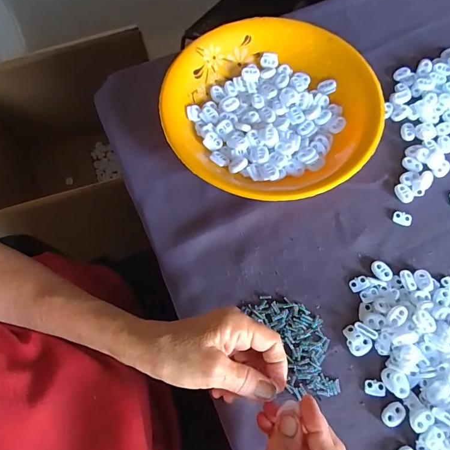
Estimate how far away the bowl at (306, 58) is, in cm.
41.4
